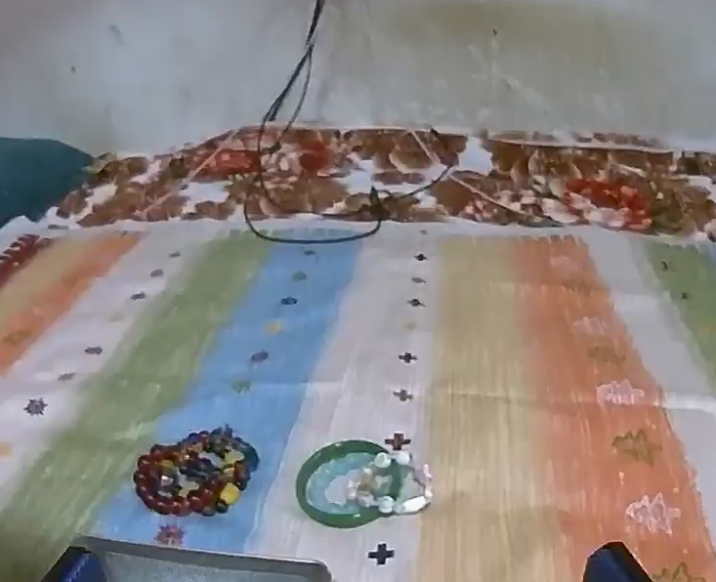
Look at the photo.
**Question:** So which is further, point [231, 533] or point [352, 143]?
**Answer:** Point [352, 143], by depth.

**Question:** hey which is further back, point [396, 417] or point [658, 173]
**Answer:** Point [658, 173] is the farther one.

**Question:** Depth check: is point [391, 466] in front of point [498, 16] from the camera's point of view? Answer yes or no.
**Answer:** yes

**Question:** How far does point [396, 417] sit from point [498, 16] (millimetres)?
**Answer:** About 845 mm, straight-line.

